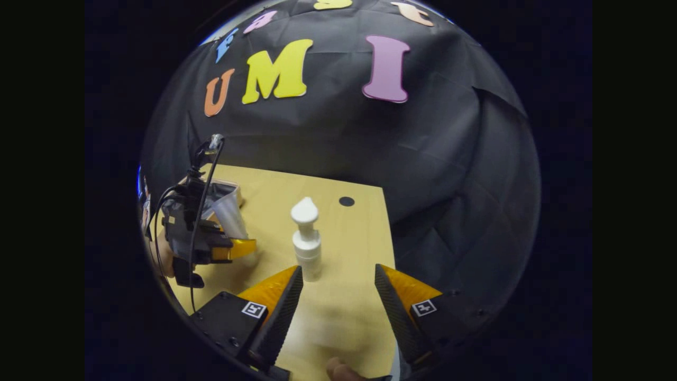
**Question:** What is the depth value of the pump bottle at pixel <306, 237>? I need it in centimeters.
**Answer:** ~26 centimeters

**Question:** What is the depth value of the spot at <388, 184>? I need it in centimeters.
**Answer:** ~70 centimeters

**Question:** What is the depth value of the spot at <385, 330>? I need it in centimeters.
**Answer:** ~25 centimeters

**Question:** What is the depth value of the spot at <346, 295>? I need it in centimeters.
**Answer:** ~32 centimeters

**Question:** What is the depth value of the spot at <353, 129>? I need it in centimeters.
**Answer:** ~58 centimeters

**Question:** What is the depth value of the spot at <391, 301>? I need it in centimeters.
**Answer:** ~9 centimeters

